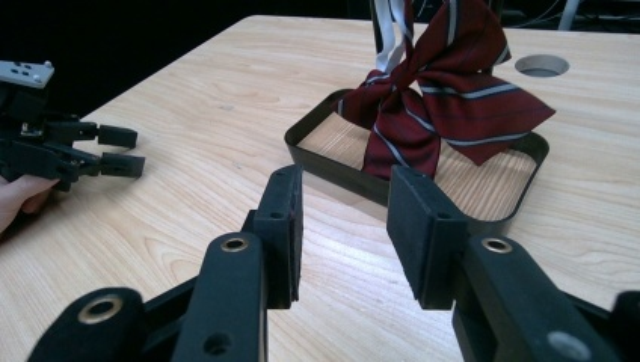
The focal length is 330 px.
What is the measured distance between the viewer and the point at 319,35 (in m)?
0.525

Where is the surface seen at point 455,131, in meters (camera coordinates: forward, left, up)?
(0.238, -0.099, 0.035)

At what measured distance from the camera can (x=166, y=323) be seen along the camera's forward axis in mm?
64

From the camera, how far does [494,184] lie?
243 millimetres

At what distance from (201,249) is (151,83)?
1.261 ft

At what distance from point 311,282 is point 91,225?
240 mm

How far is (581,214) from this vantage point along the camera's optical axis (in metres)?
0.222

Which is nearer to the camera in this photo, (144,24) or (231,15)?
(144,24)

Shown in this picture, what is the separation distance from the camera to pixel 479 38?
0.196 meters

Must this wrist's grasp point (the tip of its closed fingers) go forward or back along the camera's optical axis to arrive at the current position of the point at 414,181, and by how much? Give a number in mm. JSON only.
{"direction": "back", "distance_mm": 21}

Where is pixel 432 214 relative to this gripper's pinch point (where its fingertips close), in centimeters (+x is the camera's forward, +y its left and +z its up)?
(-3.7, -1.7, -0.1)

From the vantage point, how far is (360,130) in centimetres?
32.0

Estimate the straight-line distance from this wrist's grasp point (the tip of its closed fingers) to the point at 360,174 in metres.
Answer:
0.144

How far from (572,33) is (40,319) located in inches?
23.54

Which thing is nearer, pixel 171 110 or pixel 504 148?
pixel 504 148

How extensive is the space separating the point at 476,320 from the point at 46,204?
447mm

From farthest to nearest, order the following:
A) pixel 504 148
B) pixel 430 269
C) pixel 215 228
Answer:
pixel 215 228
pixel 504 148
pixel 430 269

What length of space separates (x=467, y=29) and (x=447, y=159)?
10.7 centimetres

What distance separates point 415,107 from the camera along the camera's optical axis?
0.798 feet

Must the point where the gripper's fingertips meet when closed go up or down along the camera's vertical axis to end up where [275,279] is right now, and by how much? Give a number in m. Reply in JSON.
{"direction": "down", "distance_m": 0.017}

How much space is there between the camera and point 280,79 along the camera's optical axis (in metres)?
0.451

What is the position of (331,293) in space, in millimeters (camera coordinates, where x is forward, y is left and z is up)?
(222, -8, -76)

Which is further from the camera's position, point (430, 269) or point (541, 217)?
point (541, 217)

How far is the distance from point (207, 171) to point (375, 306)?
0.223 meters

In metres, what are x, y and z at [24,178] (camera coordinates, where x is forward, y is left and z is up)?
(0.307, 0.278, 0.002)

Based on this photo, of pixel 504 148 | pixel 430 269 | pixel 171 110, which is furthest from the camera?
pixel 171 110

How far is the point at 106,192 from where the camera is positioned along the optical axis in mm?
354
